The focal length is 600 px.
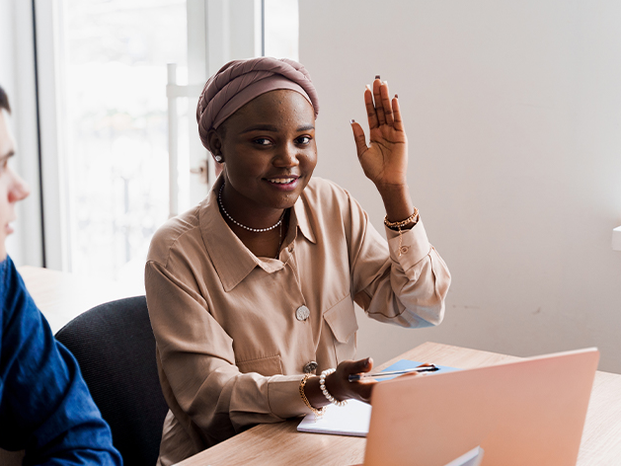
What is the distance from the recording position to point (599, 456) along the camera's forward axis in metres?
0.96

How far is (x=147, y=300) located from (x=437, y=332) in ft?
3.95

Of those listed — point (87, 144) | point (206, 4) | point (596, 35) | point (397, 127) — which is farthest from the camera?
point (87, 144)

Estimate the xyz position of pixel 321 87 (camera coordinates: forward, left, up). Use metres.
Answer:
(2.25, -0.04, 0.54)

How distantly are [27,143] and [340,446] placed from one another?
9.50 ft

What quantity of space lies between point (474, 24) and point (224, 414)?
1.44 meters

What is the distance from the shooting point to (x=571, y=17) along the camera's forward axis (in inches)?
68.1

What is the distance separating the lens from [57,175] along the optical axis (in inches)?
129

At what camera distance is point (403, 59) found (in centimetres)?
205

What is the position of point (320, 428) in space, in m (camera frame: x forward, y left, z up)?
(1.03, -0.02, -0.33)

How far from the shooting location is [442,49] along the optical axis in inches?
77.2

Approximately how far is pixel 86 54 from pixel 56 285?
1322 mm

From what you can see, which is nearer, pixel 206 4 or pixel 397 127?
pixel 397 127

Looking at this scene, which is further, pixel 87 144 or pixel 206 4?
pixel 87 144

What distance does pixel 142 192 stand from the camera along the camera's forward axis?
9.96 ft

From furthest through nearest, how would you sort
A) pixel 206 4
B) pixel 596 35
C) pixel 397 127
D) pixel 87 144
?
pixel 87 144
pixel 206 4
pixel 596 35
pixel 397 127

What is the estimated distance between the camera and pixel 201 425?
112 centimetres

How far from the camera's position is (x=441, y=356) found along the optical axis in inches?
55.8

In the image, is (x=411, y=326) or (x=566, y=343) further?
(x=566, y=343)

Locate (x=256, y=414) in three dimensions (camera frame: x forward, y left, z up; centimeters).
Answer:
(106, 10, -32)

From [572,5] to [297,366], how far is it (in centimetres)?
130

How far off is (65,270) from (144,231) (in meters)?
0.63

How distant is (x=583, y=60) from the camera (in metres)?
1.73
